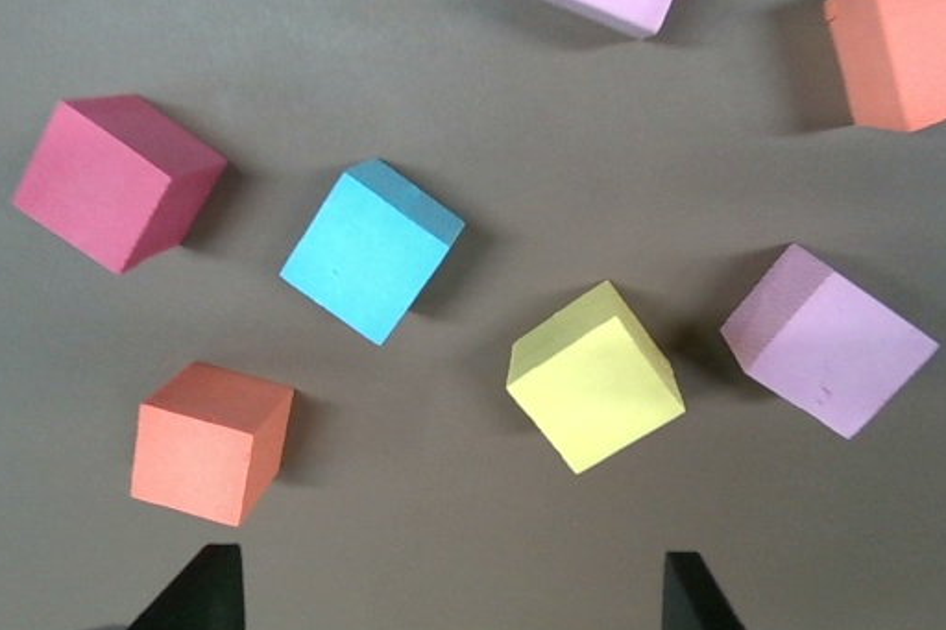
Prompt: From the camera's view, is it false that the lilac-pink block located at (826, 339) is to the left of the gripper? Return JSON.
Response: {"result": "yes"}

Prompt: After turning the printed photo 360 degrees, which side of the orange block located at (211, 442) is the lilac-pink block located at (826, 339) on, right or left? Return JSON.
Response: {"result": "right"}

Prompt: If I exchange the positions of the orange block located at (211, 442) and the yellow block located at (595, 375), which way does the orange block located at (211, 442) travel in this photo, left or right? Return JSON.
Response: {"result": "right"}

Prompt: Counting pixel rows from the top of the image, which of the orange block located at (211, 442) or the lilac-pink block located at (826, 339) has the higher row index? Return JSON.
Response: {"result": "the orange block"}

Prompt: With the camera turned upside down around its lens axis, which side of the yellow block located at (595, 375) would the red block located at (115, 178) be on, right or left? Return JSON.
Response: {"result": "right"}

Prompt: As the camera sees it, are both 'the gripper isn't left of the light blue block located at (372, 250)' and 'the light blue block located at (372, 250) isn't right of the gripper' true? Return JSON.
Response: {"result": "yes"}

